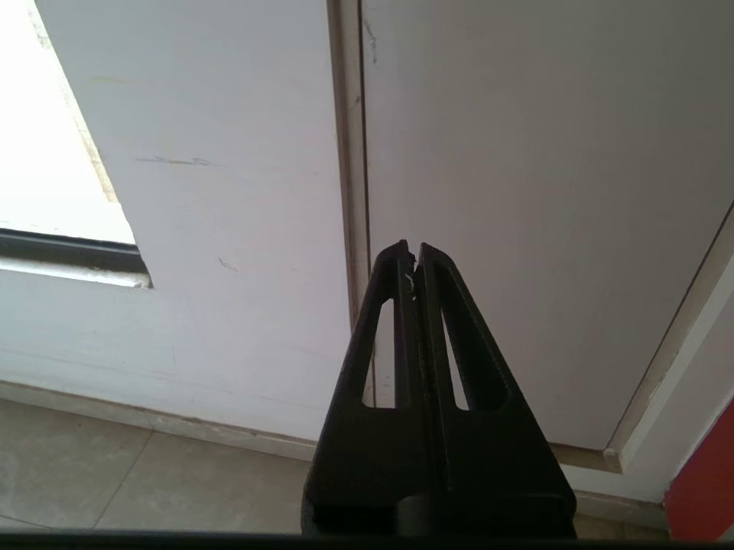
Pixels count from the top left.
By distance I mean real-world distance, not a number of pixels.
- If I drew a straight line from the point at 560,263 to the point at 327,227, how long would it be?
- 37 cm
- The point at 560,263 is how far from the camera?
- 79 cm
- Distance of the point at 175,226 from the lens?
- 89 cm
